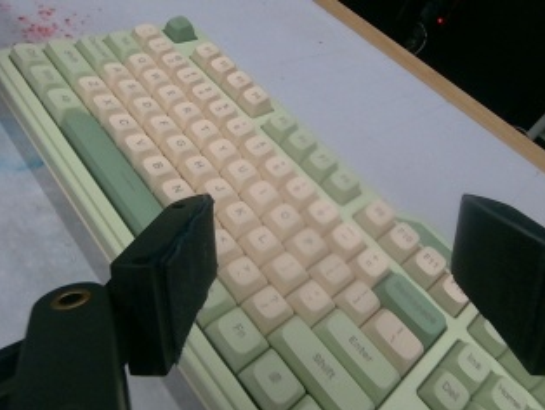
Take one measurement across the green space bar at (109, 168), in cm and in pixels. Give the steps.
Actual size: about 1.7 cm
Edges: (96, 178), (124, 158)
Size in pixels = sqrt((124 - 96)^2 + (178 - 158)^2) = 34 px
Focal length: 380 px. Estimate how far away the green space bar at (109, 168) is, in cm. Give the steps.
Depth = focal length * actual size / size in pixels = 380 * 1.7 / 34 = 19.0 cm
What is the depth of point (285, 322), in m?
0.165
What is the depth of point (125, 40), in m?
0.259
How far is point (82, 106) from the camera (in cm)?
21.3
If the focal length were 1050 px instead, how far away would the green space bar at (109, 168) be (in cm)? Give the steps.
Depth = focal length * actual size / size in pixels = 1050 * 1.7 / 34 = 52.5 cm
